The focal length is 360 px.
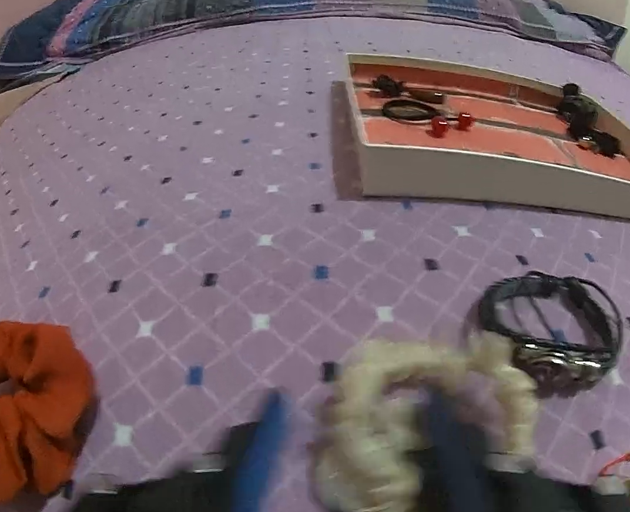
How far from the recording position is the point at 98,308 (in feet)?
0.52

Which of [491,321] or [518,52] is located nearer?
[491,321]

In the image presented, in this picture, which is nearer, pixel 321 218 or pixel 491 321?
pixel 491 321

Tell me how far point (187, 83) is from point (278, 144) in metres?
0.26

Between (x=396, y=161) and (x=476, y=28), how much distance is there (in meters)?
1.01

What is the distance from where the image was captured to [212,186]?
231 millimetres

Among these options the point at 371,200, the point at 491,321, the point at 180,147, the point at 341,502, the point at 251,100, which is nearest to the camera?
the point at 341,502

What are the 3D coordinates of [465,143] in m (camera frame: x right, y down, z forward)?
(0.120, -0.095, 0.269)

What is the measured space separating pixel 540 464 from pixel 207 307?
15.2cm

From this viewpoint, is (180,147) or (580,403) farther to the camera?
(180,147)

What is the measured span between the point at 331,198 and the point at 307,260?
54 millimetres

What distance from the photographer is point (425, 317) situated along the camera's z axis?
5.87 inches

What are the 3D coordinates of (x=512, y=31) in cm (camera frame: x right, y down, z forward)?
(58.7, -74.0, 86.1)

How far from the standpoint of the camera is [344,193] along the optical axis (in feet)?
0.71

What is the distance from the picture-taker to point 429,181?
0.664ft

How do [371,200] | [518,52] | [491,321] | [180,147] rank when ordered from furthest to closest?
[518,52] > [180,147] > [371,200] > [491,321]

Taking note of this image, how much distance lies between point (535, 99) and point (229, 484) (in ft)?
1.61

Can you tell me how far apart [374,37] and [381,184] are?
0.53 m

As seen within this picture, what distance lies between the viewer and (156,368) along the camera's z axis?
0.13 metres

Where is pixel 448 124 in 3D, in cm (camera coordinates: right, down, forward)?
(10.7, -11.3, 27.5)

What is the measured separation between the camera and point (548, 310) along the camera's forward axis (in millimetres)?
147

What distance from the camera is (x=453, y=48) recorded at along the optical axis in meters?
0.56

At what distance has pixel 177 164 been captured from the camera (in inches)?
10.20
